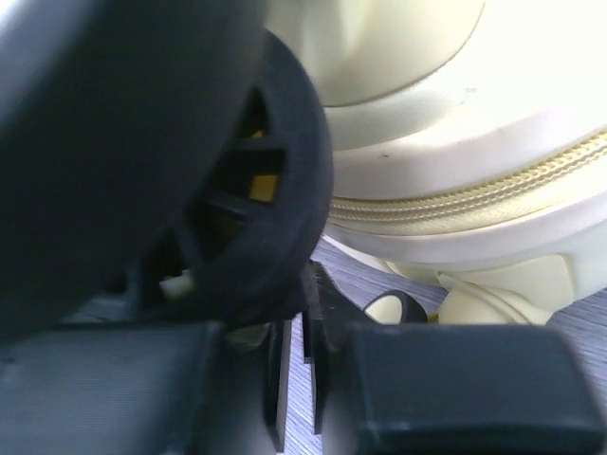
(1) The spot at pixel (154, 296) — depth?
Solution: 63mm
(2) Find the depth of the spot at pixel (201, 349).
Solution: 33mm
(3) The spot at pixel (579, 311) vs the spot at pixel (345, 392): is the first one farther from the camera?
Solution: yes
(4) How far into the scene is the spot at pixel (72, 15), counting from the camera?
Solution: 40mm
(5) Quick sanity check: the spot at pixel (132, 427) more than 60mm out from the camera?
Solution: no
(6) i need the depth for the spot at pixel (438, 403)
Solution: 30mm
